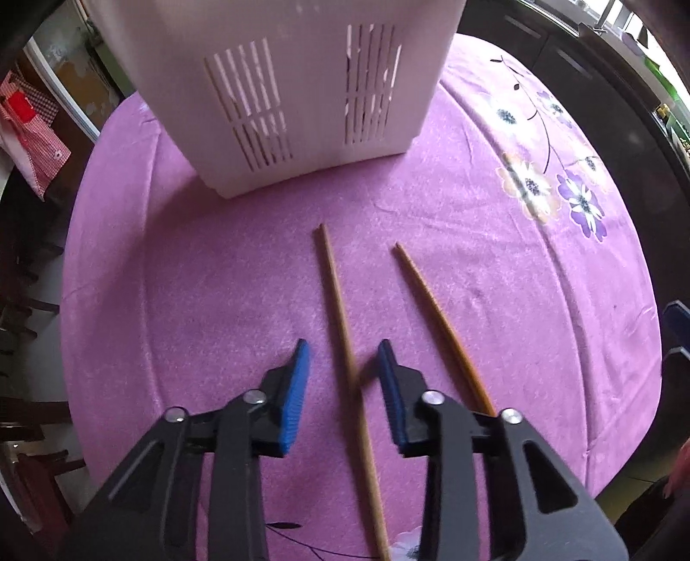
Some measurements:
Would you say point <317, 198> lies more than 30 cm from where the camera is? Yes or no?
No
Relative to the camera, is the white slotted holder at pixel <280, 86> farther off than point <368, 241>? Yes or no?
No
Need the farther of point <202, 77> and point <485, 260> from the camera.
Point <485, 260>
So how far away from us is point <252, 138> in this picture (centimeters)?
About 11.1 cm
Say the depth of point <459, 81>. Give it in centimeters.
About 19.3 cm
So how far away from us is point <526, 255> in this picture (centimeters)?
About 14.6 cm
